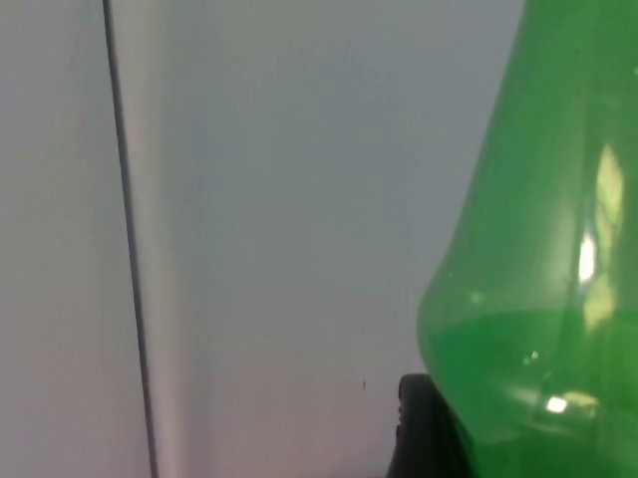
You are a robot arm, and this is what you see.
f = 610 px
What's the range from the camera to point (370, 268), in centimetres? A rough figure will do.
30 cm from the camera.
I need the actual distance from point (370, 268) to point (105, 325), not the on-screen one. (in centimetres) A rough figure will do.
I'd say 12 cm.
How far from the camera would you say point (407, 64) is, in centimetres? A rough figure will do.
Around 28 cm.
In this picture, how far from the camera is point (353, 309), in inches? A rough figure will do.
About 12 in.
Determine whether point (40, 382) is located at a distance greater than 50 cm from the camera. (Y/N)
N
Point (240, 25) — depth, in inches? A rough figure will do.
The camera is 9 in from point (240, 25).
